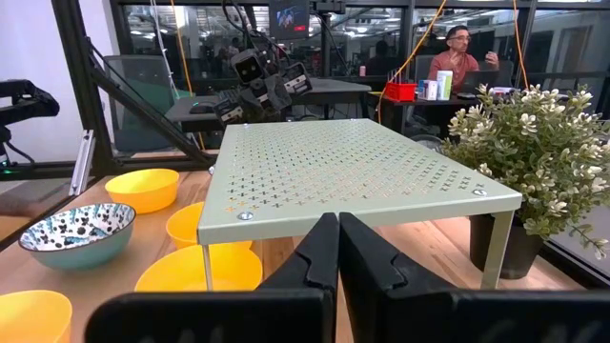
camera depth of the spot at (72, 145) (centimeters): 276
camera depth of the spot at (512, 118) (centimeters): 30
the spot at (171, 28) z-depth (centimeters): 318
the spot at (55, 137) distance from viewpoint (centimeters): 271
